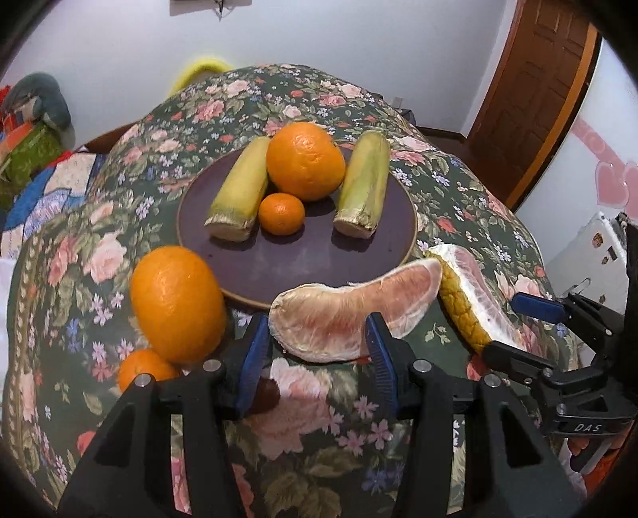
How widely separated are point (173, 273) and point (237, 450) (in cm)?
9.6

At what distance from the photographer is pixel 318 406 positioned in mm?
115

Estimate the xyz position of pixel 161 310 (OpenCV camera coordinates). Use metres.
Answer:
(-0.070, 0.024, 0.091)

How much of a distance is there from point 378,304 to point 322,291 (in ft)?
0.102

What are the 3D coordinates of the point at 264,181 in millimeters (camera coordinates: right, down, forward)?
(-43, -60, 184)

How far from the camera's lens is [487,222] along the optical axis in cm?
25.0

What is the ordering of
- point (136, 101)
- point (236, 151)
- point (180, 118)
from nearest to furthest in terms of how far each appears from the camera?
point (236, 151), point (180, 118), point (136, 101)

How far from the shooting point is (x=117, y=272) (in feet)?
0.455

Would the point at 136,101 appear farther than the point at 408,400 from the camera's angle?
Yes

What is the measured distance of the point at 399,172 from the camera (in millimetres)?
249

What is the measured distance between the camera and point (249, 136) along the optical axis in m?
0.357

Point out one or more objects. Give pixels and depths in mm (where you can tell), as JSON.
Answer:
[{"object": "peeled pomelo segment", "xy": [351, 311], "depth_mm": 122}, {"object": "wooden door", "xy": [534, 96]}, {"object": "small mandarin", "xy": [281, 213], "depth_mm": 167}, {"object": "dark purple plate", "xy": [303, 263], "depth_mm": 171}]

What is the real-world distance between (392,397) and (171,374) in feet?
0.352

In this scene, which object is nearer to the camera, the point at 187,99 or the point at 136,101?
the point at 187,99

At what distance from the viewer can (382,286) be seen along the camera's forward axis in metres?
0.129

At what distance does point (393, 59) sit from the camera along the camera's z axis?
114.9 cm

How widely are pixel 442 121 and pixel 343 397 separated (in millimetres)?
2277

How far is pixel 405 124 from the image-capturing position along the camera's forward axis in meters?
0.472
